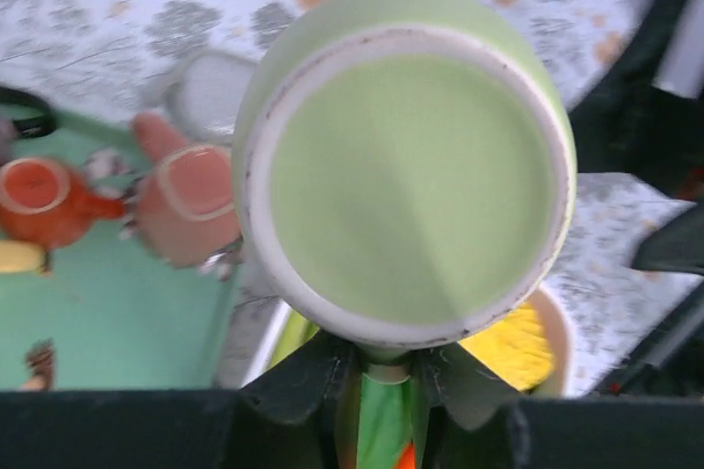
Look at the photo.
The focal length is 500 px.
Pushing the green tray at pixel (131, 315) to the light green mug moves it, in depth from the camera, closer
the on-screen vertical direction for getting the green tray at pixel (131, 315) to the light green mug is up
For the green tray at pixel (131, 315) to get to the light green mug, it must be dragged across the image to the right.
